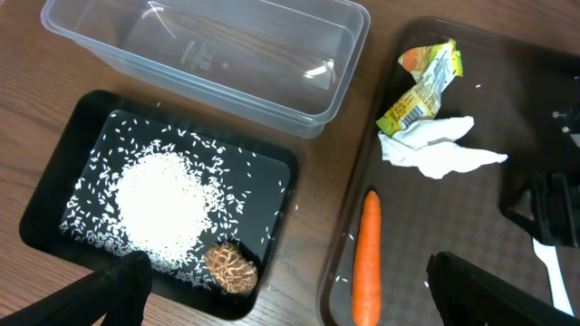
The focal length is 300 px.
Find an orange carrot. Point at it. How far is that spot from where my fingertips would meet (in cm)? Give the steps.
Where the fingertips would meet: pixel (289, 267), depth: about 9.5 cm
Orange carrot: pixel (368, 258), depth: about 31.4 cm
Ahead = object depth - fingertip depth = 31.4 - 9.5 = 21.9 cm
Right of the fingertips: about 8.2 cm
Down from the fingertips: about 6.8 cm
Distance = sqrt(ahead^2 + right^2 + down^2) = sqrt(21.9^2 + 8.2^2 + 6.8^2) = 24.4 cm
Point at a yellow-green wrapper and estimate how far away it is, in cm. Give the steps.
Location: (424, 81)
Opposite edges: (385, 134), (447, 41)
Apparent span = sqrt((447 - 385)^2 + (134 - 41)^2) = 112 px
True span: about 12.5 cm
Depth = focal length * true span / apparent span = 300 * 12.5 / 112 = 33.5 cm
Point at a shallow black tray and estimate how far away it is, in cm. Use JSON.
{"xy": [54, 181], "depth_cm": 33.7}
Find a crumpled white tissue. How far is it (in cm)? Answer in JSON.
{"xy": [435, 148], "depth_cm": 32.1}
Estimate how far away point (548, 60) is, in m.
0.369
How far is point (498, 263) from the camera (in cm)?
32.5
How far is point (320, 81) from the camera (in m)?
0.373
